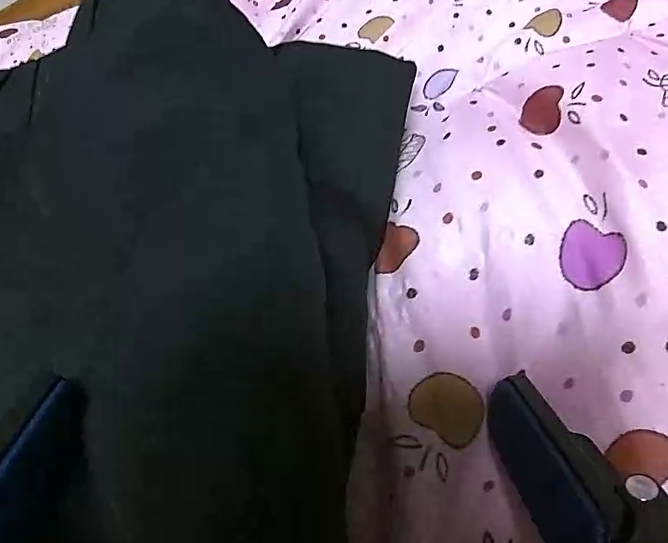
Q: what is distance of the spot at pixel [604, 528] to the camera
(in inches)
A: 2.5 inches
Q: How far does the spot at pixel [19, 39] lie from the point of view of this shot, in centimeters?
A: 28.8 centimeters
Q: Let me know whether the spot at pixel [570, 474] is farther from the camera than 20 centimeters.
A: no
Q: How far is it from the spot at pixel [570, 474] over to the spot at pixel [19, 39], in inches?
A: 15.9 inches
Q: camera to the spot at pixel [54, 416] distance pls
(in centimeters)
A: 8.7 centimeters
